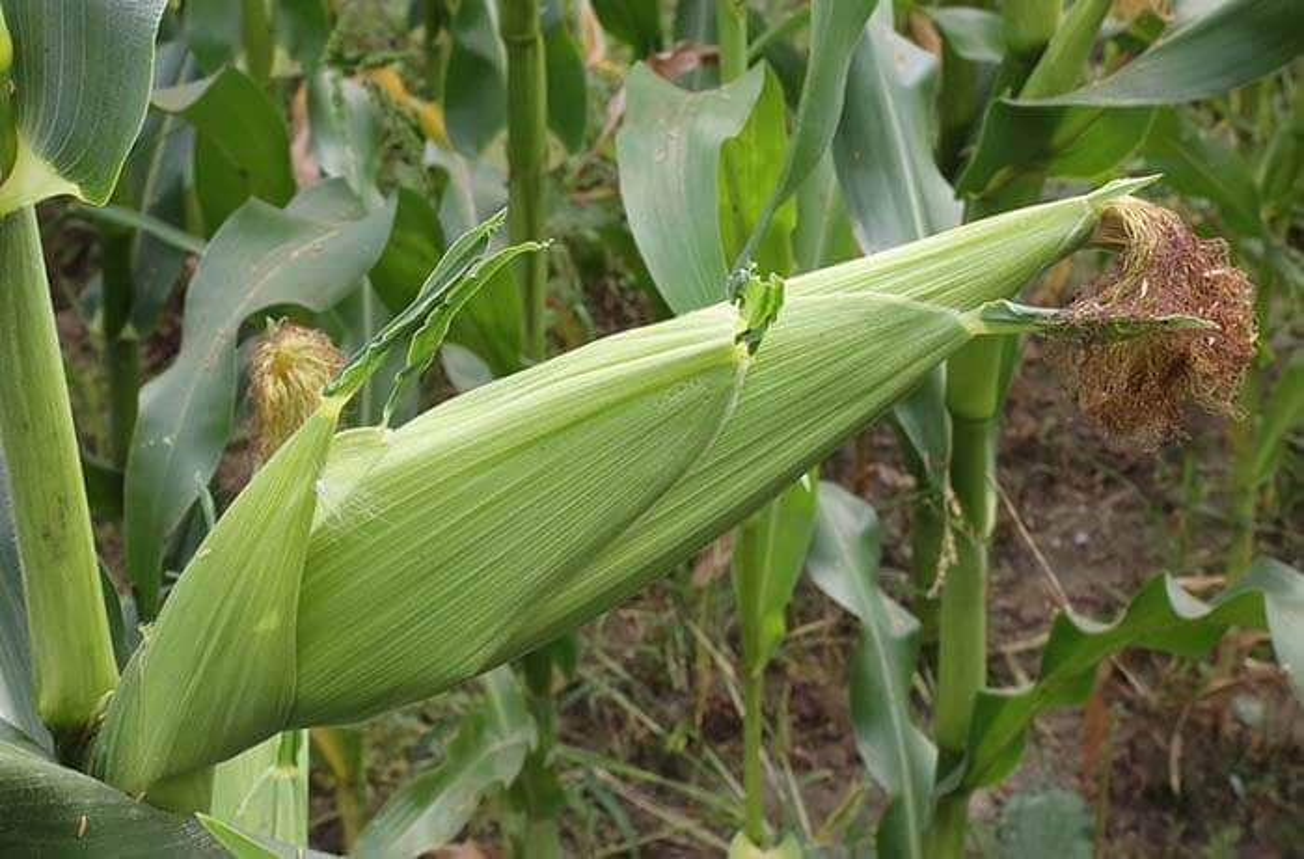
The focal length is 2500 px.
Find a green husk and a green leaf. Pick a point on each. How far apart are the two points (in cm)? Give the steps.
Green husk: pixel (544, 496), depth ≈ 60.3 cm
Green leaf: pixel (207, 351), depth ≈ 102.0 cm
Gap in the image plane ≈ 16.3 cm
Depth gap = 102.0 − 60.3 = 41.7 cm
Total distance = √(gap in the image plane² + depth gap²) = √(16.3² + 41.7²) = 44.8 cm
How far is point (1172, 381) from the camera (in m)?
0.706
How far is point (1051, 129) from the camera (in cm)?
99.1
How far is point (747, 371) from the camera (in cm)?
60.8
